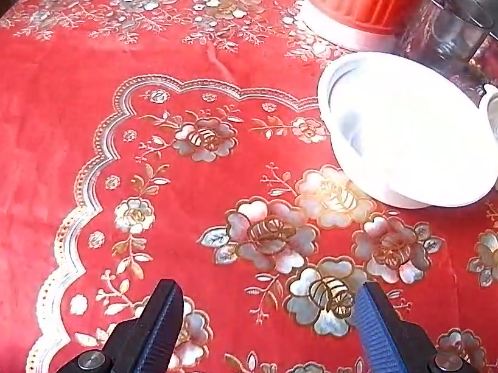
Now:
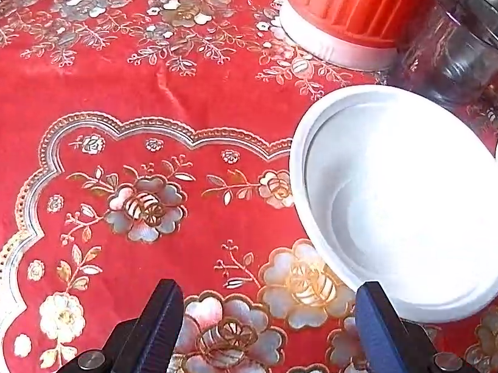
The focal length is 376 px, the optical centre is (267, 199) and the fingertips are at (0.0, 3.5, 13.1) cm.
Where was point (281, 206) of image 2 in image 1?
[310, 141]
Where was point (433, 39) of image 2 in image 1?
[423, 22]
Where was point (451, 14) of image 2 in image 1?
[437, 3]
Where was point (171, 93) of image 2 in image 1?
[220, 63]
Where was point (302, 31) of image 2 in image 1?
[320, 23]
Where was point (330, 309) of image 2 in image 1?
[353, 215]
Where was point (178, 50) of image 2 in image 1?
[222, 34]
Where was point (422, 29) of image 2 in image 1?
[414, 17]
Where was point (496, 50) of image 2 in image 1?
[473, 28]
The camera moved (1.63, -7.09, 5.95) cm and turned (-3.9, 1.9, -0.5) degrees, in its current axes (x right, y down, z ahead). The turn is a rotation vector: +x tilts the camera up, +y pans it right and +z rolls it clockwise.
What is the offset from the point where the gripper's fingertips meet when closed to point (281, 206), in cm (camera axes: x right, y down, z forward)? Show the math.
Match in image 1: (310, 141)
Lens distortion: small
Without the rotation = (310, 141) rotated by (3.9, -1.9, 0.5) degrees = (299, 115)
Parallax in y = 115 - 206 = -91 px
Pixels from centre = 115 - 199 = -84 px
Depth = (focal length * move down - pixels from centre * move ahead) / parallax = (376 * (-7.09) - (-84) * 5.95) / (-91) = (-2665.84 - (-499.8)) / (-91) = -2166.04 / (-91) = 23.8 cm
Right of the camera = (x - centre x) * depth / focal length = (281 - 267) * 23.8 / 376 = 0.9 cm
Down from the camera = (y - centre y) * depth / focal length = (206 - 199) * 23.8 / 376 = 0.4 cm
Offset = (right, down, depth) - fingertips = (0.9, 0.4, 23.8) - (0.0, 3.5, 13.1) = (0.9, -3.1, 10.7) cm
Between the fingers? no
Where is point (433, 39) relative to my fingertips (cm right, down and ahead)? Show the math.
Match in image 1: (423, 22)
Lens distortion: too large to triangulate
Estimated depth ≈ 24.0 cm
Right of the camera ≈ 12.2 cm
Down from the camera ≈ -11.9 cm
Offset = (right, down, depth) - fingertips = (12.2, -11.9, 24.0) - (0.0, 3.5, 13.1) = (12.2, -15.4, 10.9) cm
Between the fingers? no
